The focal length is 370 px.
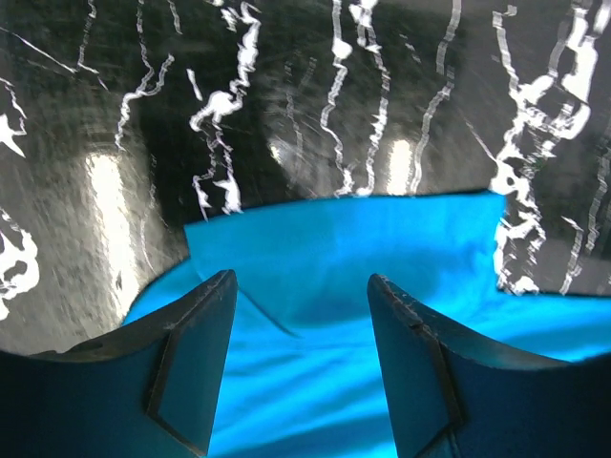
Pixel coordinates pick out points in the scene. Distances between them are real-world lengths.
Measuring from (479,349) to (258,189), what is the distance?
12.0 cm

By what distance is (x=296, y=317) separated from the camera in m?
0.191

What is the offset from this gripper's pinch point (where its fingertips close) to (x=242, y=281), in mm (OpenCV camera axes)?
(-29, 4, 31)

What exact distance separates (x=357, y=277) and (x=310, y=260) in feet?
0.097

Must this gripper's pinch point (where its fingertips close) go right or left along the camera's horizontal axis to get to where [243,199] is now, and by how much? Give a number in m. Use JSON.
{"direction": "left", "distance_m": 0.027}

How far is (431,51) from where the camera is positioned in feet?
0.559

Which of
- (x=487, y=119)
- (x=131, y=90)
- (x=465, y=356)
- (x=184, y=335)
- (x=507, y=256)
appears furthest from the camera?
(x=507, y=256)

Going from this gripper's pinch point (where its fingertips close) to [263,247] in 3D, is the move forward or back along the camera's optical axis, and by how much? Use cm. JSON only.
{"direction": "forward", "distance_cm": 2.9}

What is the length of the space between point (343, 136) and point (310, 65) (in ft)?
0.113

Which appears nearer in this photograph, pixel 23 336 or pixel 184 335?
pixel 184 335

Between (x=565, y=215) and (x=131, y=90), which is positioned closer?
(x=131, y=90)

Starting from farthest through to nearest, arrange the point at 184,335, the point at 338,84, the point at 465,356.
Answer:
the point at 338,84 → the point at 184,335 → the point at 465,356

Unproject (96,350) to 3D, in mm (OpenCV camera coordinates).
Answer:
(-39, 22, 68)

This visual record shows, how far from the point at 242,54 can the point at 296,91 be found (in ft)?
0.086

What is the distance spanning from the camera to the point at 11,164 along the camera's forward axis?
0.138 m

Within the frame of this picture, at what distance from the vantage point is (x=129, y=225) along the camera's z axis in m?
0.159

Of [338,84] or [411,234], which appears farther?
[411,234]

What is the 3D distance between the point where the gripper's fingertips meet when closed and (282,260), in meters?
0.036

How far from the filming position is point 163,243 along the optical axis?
16.7 cm

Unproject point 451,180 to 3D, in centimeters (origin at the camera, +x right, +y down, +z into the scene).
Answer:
(7.8, -2.8, 20.1)

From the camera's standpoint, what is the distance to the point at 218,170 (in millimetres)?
162

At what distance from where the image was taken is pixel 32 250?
15.2 centimetres

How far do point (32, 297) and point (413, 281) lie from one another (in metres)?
0.186

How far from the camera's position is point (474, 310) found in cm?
23.6

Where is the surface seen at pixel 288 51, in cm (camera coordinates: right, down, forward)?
(-0.7, -7.5, 15.2)

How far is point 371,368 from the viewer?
0.230 meters

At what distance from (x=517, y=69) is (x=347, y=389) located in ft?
0.660
